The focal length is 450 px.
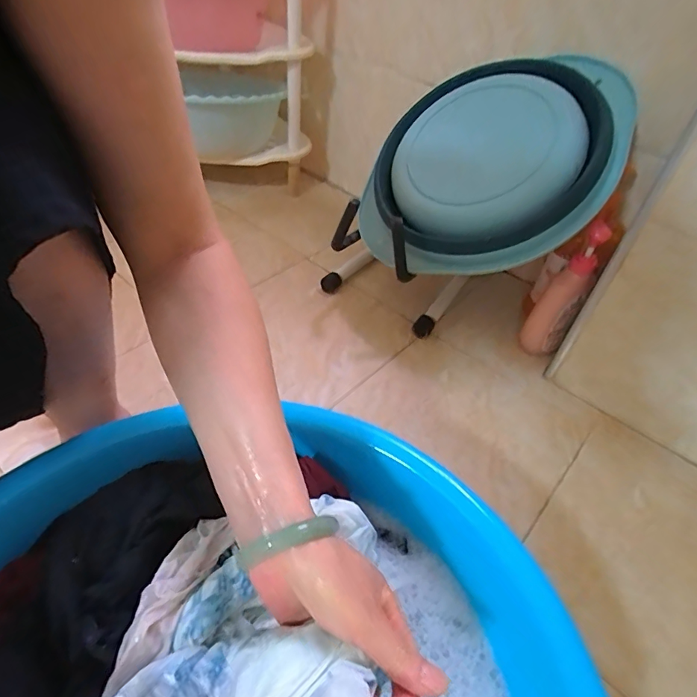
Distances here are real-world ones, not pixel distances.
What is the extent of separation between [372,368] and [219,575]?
0.432 meters

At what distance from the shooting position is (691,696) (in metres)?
0.439

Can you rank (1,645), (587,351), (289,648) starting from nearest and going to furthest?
(289,648)
(1,645)
(587,351)

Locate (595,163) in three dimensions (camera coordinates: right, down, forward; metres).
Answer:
(0.323, -0.243, 0.592)

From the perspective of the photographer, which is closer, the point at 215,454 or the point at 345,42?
the point at 215,454

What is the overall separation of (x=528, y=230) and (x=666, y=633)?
496 mm

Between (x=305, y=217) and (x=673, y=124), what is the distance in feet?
2.232

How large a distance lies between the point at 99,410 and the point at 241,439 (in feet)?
0.740

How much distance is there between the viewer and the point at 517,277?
91.9 centimetres

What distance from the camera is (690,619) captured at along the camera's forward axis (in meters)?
0.486

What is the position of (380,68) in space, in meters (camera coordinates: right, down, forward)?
(0.064, -0.567, 0.914)

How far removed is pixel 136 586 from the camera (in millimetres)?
307

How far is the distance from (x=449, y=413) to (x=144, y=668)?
0.482 m

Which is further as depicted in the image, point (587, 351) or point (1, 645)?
point (587, 351)

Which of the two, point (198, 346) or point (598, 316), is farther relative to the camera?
point (598, 316)

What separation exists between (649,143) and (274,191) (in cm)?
74.5

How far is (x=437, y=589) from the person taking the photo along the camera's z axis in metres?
0.392

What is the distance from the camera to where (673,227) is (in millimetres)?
542

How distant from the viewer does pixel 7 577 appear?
1.093ft

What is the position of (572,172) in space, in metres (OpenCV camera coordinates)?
(0.304, -0.240, 0.616)

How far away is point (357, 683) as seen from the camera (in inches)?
9.96

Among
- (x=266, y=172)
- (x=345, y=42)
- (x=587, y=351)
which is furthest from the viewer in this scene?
(x=266, y=172)

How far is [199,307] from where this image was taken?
309 millimetres
